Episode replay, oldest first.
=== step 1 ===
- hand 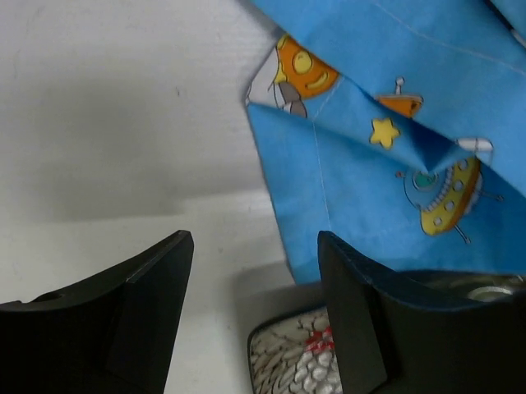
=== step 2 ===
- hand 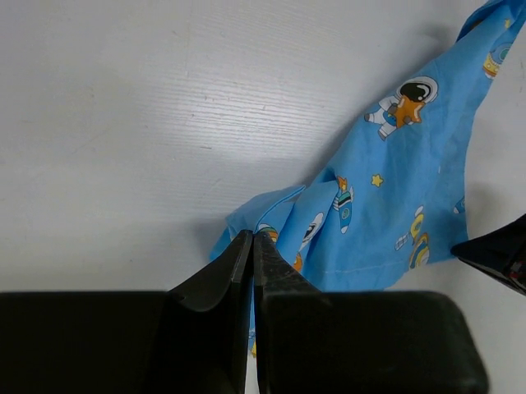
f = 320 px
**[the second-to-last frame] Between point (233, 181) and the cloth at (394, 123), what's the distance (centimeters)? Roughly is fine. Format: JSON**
{"answer_cm": 7}

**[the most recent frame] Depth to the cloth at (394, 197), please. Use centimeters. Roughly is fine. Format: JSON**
{"answer_cm": 32}

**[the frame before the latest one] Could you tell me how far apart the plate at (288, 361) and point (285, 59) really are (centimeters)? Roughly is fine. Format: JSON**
{"answer_cm": 15}

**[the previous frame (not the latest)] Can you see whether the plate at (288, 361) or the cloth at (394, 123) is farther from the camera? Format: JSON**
{"answer": "plate"}

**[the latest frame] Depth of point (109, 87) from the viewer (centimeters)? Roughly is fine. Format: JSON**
{"answer_cm": 25}

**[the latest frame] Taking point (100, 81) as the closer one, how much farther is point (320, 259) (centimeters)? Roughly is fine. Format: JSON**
{"answer_cm": 5}

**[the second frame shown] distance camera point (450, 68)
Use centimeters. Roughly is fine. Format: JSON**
{"answer_cm": 32}

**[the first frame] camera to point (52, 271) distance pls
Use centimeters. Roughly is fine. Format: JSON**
{"answer_cm": 16}

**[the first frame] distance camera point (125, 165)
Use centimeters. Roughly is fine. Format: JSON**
{"answer_cm": 14}

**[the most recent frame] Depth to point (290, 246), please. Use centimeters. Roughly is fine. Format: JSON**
{"answer_cm": 25}

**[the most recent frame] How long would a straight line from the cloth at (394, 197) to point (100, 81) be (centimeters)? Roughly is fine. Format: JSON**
{"answer_cm": 28}

